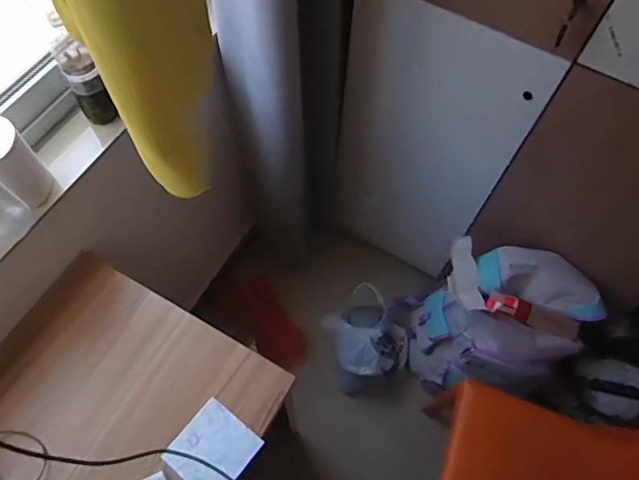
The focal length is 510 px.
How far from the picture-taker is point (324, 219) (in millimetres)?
1614

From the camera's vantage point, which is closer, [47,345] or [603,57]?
[603,57]

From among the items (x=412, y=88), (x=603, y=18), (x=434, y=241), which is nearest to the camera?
(x=603, y=18)

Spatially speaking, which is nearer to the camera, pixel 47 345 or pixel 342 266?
pixel 47 345

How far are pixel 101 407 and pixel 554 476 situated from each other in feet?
3.31

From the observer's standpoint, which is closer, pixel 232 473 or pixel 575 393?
pixel 232 473

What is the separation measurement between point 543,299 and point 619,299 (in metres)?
0.23

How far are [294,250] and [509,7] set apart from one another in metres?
0.97

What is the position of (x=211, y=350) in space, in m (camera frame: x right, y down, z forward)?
(-0.191, 0.196, 0.894)

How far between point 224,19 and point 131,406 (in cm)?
72.5

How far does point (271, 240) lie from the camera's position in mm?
1602

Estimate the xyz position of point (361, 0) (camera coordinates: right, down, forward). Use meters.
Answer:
(0.085, -0.481, 1.015)

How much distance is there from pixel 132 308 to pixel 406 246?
889 mm

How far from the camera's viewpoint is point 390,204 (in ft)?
4.76

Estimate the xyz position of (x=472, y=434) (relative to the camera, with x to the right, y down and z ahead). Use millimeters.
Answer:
(373, 476, 1237)

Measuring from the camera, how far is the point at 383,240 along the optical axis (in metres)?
1.62

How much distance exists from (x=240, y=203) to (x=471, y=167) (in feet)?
2.23

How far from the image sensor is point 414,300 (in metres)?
1.67

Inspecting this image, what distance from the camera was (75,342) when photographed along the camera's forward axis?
934 mm

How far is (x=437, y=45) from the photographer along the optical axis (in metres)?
1.00

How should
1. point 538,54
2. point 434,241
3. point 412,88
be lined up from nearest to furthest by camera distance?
point 538,54, point 412,88, point 434,241

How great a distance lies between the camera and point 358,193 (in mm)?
1498

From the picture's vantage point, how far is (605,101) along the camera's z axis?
0.92 metres
